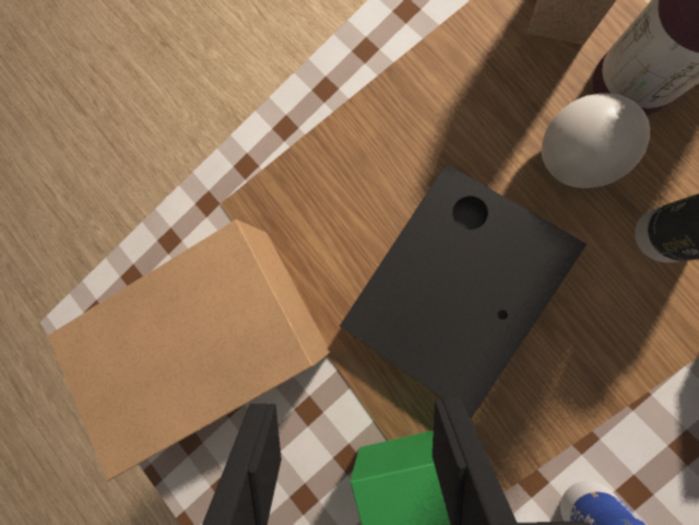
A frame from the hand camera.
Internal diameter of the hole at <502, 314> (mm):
7
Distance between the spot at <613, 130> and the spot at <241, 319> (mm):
276
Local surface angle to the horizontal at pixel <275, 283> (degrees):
89
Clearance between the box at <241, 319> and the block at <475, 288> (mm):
22
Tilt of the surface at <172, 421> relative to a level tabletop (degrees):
0
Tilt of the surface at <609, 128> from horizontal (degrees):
10
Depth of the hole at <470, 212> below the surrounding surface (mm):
16
